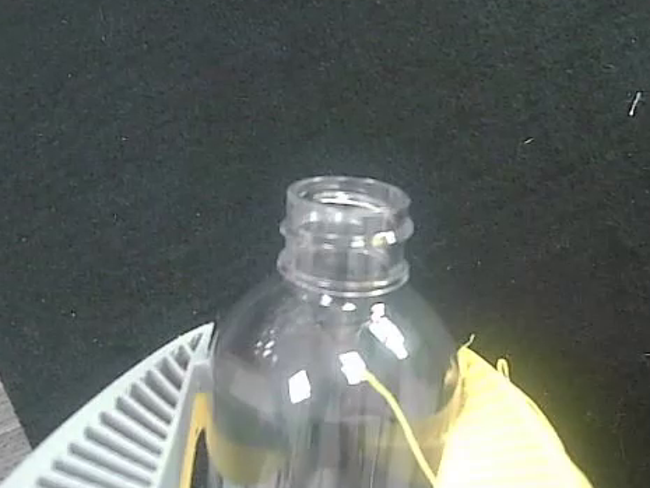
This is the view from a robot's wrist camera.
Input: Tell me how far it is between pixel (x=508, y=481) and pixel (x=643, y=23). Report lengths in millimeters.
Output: 201 mm
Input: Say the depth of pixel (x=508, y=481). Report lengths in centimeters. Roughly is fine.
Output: 9 cm
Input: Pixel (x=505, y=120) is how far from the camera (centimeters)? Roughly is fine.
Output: 24 cm
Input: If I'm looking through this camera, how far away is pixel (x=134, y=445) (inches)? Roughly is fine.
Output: 4 in
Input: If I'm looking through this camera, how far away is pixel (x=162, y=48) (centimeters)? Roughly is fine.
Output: 25 cm
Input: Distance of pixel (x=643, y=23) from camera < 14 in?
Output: yes
